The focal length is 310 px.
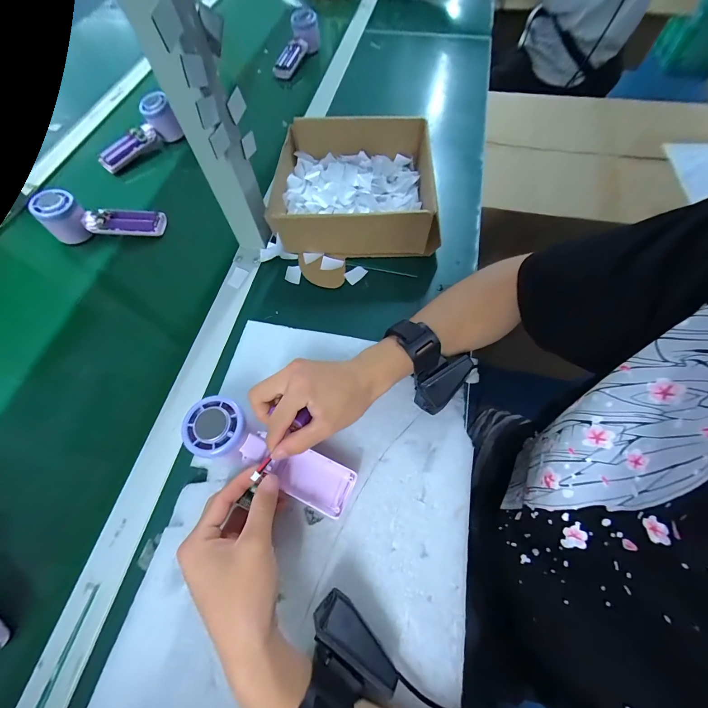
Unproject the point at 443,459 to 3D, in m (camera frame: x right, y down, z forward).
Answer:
(0.091, 0.106, 0.316)

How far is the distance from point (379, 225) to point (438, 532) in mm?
344

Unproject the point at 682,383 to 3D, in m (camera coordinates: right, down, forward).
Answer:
(0.207, 0.018, 0.197)

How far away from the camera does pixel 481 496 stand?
430 millimetres

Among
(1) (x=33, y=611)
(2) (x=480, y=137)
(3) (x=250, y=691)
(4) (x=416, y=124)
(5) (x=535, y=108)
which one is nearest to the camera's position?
(3) (x=250, y=691)

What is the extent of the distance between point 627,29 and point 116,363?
1646 mm

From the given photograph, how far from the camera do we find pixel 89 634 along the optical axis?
27.5cm

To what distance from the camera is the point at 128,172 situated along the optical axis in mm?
565

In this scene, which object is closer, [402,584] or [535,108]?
[402,584]

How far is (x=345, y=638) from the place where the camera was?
227mm

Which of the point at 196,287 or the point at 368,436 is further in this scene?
the point at 196,287

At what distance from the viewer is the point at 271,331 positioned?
384mm

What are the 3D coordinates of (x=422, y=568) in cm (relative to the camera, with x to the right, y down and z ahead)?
(6.1, 18.9, 27.6)

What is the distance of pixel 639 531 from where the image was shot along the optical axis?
207mm

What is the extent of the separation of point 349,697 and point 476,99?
896mm

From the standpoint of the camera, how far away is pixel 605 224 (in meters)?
0.543

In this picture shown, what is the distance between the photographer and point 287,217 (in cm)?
38.2

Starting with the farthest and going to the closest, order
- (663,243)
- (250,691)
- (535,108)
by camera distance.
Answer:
1. (535,108)
2. (663,243)
3. (250,691)

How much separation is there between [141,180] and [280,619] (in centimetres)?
71.4

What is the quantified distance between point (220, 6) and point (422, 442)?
5.536ft

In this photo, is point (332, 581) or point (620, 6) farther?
point (620, 6)

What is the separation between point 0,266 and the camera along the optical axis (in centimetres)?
57.0

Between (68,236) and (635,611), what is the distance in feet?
2.435
